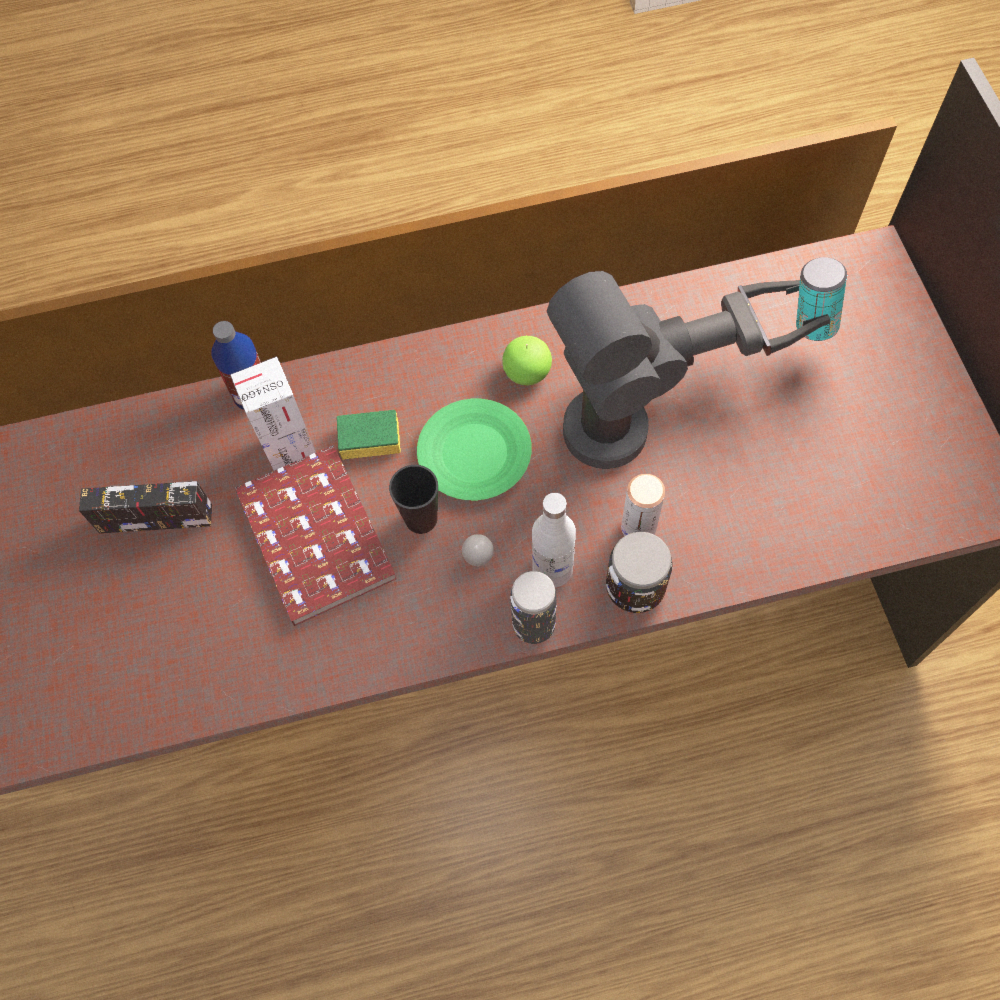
| point (164, 511) distance from viewpoint | 1.63 meters |
| depth reading for the cup at (416, 493) | 1.66 meters |
| the can at (643, 504) camera distance | 1.54 meters |
| range to the sponge at (368, 434) | 1.71 meters |
| camera-nearest of the ball at (477, 550) and point (578, 26) | the ball at (477, 550) |
| closer to viewer point (591, 284) vs point (550, 482) | point (591, 284) |
